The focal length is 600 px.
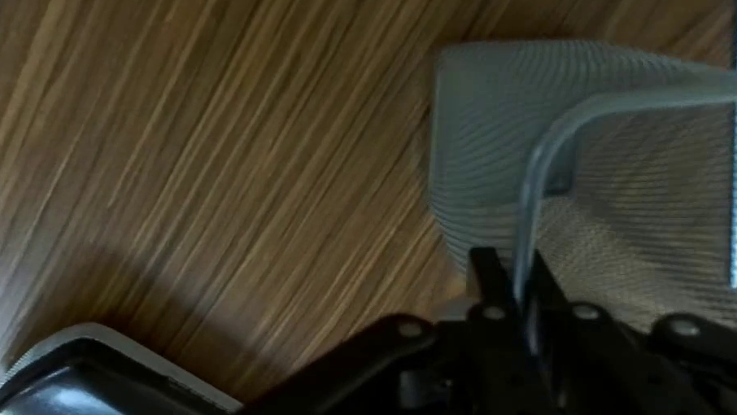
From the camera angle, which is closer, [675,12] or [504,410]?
[504,410]

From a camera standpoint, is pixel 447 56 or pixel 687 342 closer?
pixel 687 342

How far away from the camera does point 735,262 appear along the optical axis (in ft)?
0.640

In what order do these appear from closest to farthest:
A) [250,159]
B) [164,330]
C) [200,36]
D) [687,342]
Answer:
[687,342] < [200,36] < [250,159] < [164,330]

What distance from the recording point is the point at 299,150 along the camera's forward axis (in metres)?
0.232

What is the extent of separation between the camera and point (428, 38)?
0.726ft

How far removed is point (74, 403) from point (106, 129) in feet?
0.335

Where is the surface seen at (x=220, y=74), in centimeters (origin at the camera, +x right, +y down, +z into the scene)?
(-5.1, -4.6, 21.0)

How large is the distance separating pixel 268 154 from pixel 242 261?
0.162 feet

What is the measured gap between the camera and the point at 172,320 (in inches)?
10.04

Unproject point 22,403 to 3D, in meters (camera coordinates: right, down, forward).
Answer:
(-0.125, 0.071, 0.222)

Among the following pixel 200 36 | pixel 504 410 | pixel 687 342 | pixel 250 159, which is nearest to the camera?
pixel 504 410

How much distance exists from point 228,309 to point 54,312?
0.066m

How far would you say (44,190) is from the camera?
0.214m

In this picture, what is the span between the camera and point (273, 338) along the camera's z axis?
276 millimetres

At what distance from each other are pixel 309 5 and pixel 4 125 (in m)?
0.107

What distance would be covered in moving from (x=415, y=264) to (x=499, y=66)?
0.359 feet

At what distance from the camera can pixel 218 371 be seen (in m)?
0.276

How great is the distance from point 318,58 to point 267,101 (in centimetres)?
2.4

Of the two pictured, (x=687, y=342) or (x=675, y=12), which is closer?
(x=687, y=342)

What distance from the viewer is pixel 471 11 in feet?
0.722

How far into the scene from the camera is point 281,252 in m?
0.253

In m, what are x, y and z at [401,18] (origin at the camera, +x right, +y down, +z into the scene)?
(0.012, -0.068, 0.215)
